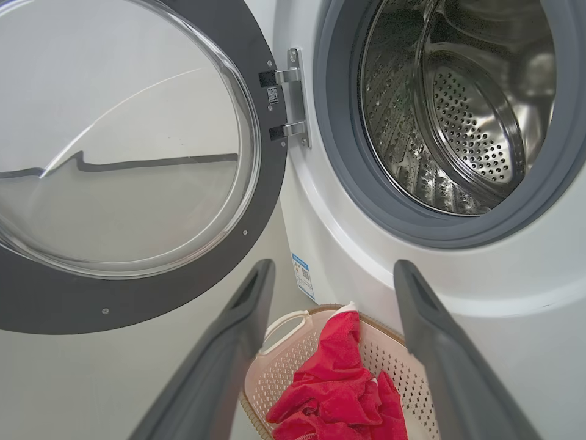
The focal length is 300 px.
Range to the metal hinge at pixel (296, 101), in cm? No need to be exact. Close to 43 cm.
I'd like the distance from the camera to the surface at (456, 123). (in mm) 553 mm or so.
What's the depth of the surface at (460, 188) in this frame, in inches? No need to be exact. Approximately 22 in.
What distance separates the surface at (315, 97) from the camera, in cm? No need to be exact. Approximately 40 cm.
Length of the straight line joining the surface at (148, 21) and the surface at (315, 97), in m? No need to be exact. The distance is about 0.21 m.
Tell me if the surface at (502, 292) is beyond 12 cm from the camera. Yep.
